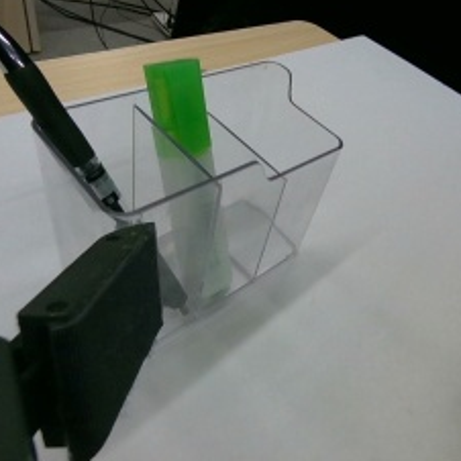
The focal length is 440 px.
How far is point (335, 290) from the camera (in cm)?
26.9
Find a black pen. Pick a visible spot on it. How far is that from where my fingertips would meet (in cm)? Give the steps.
Where the fingertips would meet: pixel (325, 245), depth ≈ 11.4 cm
Black pen: pixel (58, 129), depth ≈ 15.7 cm
Forward = object depth - fingertip depth = 15.7 - 11.4 = 4.3 cm
Right of the fingertips ≈ -9.1 cm
Down from the fingertips ≈ -3.9 cm
Total distance = √(forward² + right² + down²) = √(4.3² + (-9.1)² + (-3.9)²) = 10.8 cm
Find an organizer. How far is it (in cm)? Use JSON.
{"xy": [229, 200], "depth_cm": 17.8}
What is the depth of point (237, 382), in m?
0.215
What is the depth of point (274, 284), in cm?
26.1
